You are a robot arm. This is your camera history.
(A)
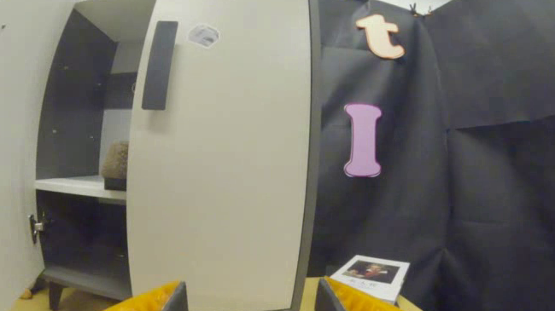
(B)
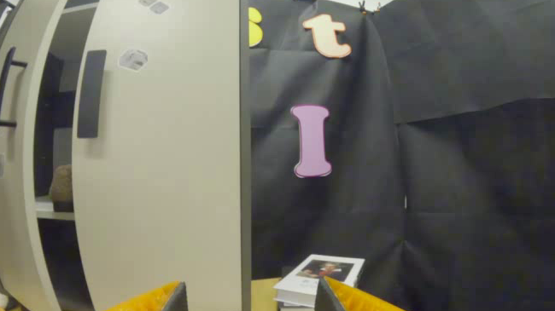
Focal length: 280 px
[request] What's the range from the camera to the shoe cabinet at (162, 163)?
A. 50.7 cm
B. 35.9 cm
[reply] B
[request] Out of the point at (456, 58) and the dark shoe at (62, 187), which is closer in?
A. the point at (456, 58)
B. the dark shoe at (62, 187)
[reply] B
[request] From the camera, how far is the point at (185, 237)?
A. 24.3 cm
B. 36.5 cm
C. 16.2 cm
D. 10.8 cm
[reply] B
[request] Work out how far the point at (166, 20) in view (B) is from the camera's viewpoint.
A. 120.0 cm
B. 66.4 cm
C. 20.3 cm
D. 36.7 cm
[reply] D
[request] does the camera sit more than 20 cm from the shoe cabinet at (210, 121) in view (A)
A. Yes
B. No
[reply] A
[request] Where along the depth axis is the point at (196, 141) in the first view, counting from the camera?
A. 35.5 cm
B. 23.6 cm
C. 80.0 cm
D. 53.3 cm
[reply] A
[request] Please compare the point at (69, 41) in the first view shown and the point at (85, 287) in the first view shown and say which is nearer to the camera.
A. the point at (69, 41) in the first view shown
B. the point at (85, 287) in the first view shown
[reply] B
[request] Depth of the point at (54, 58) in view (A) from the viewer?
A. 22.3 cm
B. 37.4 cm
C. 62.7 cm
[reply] B
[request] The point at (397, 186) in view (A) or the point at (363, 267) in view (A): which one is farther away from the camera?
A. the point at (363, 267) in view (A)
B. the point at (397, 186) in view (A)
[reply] B
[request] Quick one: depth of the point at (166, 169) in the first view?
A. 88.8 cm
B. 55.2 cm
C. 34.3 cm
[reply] C
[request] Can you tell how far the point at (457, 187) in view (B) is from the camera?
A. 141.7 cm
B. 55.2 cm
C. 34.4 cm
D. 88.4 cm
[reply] D
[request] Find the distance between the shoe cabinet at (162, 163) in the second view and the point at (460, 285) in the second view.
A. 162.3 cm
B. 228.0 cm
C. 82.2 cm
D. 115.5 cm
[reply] D
